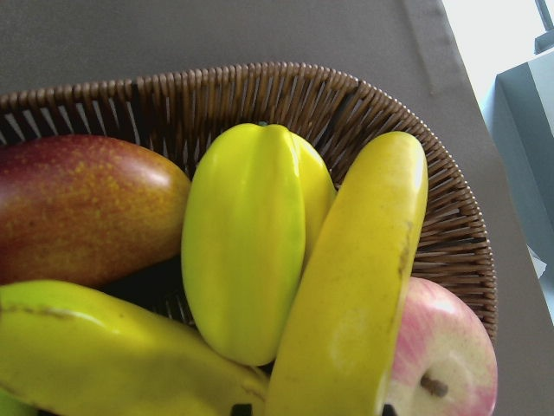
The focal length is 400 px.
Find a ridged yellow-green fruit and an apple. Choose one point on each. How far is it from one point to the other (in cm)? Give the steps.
Ridged yellow-green fruit: pixel (247, 251), depth ≈ 12.9 cm
Apple: pixel (446, 355), depth ≈ 14.6 cm
Gap across the image ≈ 8.2 cm
Depth gap = 14.6 − 12.9 = 1.7 cm
Total distance = √(gap across the image² + depth gap²) = √(8.2² + 1.7²) = 8.4 cm
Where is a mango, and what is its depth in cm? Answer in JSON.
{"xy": [79, 204], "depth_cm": 13.4}
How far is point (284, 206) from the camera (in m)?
0.134
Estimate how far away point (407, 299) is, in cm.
14.8
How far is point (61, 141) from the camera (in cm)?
14.3
